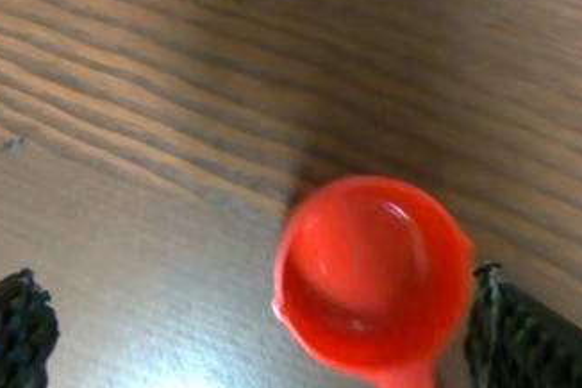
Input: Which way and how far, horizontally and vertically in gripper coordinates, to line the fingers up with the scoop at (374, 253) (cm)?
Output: Right 4.0 cm, down 6.7 cm
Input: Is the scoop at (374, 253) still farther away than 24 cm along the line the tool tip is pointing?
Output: No
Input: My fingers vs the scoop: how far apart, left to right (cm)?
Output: Right 4.0 cm
